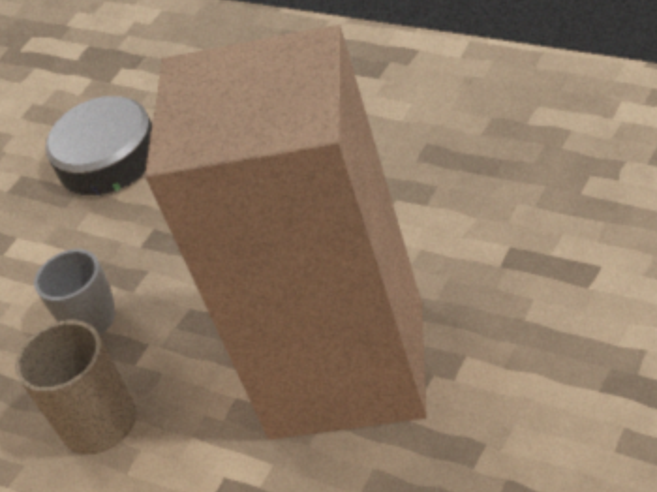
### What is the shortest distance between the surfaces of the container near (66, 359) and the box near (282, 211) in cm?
9.2 cm

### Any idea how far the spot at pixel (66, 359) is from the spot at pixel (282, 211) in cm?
25.5 cm

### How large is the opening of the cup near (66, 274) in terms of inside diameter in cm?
4.2 cm

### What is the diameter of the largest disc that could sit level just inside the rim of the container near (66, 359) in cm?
5.2 cm

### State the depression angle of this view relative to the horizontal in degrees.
44 deg

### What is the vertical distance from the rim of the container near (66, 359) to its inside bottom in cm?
7.0 cm

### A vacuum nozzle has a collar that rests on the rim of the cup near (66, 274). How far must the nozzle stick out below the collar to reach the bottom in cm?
4.6 cm

